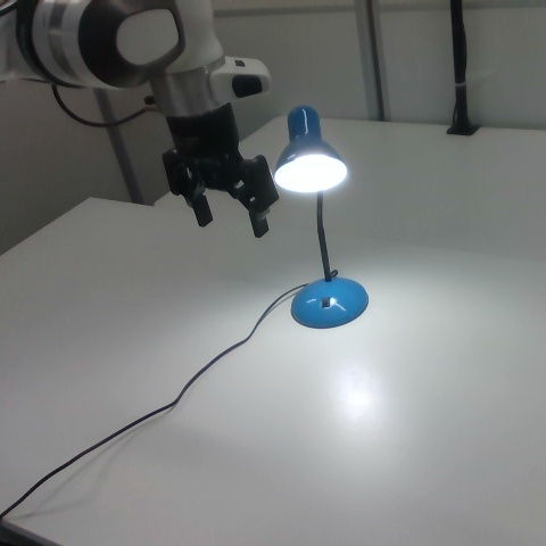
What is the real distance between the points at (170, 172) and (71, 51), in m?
0.241
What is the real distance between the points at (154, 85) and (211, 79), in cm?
6.3
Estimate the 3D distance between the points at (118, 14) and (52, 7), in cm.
7.1
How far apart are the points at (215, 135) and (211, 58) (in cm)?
8.5
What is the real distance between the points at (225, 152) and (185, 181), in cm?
11.9
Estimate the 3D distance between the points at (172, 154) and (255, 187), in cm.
12.9
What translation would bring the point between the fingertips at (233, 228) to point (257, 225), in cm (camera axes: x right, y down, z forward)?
3.6, 0.0, -3.8
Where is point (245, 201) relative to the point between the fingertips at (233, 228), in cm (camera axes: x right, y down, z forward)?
2.5, -2.8, -5.8
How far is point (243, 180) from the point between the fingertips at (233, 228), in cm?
7.3
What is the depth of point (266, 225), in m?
0.854
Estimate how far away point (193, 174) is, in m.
0.832
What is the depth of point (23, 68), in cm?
69.2
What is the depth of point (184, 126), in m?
0.768
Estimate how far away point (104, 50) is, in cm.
63.2
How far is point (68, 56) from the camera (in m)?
0.643
